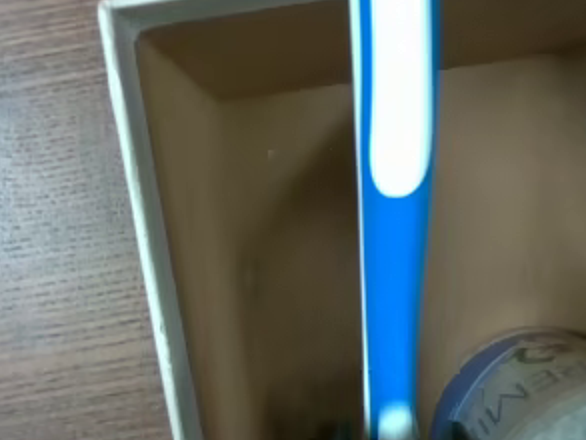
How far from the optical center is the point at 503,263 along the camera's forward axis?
0.216m

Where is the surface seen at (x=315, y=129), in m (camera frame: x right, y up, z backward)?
(0.008, 0.030, -0.219)

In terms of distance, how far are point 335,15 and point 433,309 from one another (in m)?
0.115

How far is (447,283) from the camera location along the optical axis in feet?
0.713

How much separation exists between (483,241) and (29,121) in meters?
0.158

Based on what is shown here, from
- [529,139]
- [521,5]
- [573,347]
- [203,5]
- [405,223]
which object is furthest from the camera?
[529,139]

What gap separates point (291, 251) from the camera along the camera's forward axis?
0.726ft

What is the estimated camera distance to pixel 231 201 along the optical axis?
22.1 cm

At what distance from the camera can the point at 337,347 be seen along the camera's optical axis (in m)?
0.221

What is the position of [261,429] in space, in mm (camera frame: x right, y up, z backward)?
(-10, -69, -220)

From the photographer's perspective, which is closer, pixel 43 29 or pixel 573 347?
pixel 573 347

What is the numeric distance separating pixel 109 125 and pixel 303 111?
0.065m

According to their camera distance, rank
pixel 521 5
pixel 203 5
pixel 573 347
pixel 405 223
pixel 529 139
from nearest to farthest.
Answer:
pixel 405 223, pixel 203 5, pixel 521 5, pixel 573 347, pixel 529 139

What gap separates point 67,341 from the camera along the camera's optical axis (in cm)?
23.2

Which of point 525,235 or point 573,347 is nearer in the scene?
point 573,347

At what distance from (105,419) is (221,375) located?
91 mm

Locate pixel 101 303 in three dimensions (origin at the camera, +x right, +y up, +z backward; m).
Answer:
(-0.063, -0.028, -0.230)

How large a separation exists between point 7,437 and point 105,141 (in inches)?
4.12

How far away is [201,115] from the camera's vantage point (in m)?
0.197

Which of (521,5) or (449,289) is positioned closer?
(521,5)

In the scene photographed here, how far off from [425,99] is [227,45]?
9.0 cm

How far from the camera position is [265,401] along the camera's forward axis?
0.222 metres

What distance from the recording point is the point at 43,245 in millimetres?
232
